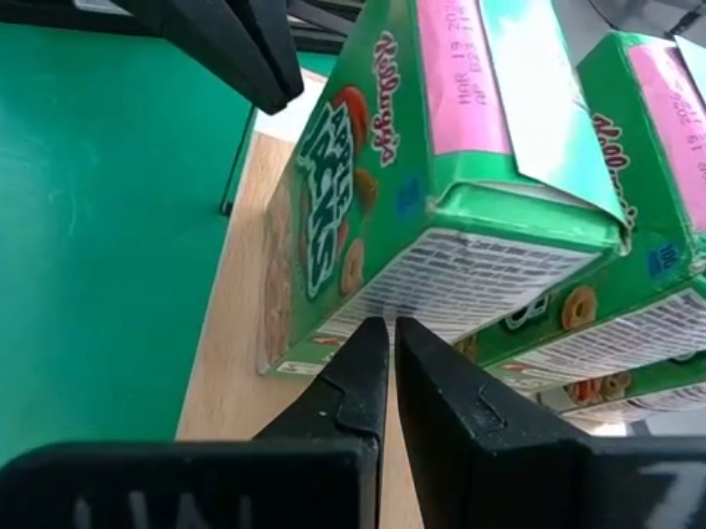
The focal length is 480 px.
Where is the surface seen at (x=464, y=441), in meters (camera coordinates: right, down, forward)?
(0.014, 0.022, 0.061)

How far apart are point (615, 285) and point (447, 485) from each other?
0.219ft

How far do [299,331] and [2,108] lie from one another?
1.062 feet

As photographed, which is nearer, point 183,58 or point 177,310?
point 177,310

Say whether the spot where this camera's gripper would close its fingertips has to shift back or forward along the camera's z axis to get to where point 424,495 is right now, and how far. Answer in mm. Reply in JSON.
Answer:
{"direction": "back", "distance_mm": 27}

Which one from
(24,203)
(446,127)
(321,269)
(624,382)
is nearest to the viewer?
(446,127)

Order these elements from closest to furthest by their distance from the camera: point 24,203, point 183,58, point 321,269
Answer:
1. point 321,269
2. point 24,203
3. point 183,58

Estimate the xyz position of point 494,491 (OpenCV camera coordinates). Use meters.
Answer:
(0.016, 0.025, 0.052)

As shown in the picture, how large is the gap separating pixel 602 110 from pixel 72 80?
37.2cm

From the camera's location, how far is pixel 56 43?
1.182 feet

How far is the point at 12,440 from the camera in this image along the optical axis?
0.25 metres

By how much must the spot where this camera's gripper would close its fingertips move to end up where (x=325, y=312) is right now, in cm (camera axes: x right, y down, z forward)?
(-1.7, -0.7, 0.4)

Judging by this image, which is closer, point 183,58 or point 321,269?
point 321,269

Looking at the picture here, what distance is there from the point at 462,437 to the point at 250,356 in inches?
4.74

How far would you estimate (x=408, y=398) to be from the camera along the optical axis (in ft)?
0.29

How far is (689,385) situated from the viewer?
154mm

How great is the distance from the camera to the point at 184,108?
380 millimetres

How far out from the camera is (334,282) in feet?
0.36

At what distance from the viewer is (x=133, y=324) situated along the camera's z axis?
0.30 metres

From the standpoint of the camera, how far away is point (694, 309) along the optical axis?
9.6 cm

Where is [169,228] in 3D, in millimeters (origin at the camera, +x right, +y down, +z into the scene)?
(-128, -25, 334)

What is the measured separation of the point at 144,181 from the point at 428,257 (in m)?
0.31

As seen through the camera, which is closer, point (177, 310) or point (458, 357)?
point (458, 357)

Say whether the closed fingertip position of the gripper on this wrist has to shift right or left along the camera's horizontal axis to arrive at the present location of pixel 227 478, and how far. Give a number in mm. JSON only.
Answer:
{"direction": "left", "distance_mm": 20}

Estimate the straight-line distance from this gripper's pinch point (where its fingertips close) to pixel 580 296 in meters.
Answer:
0.05

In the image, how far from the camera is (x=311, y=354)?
14.0 cm

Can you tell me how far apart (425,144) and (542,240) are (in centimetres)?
2.5
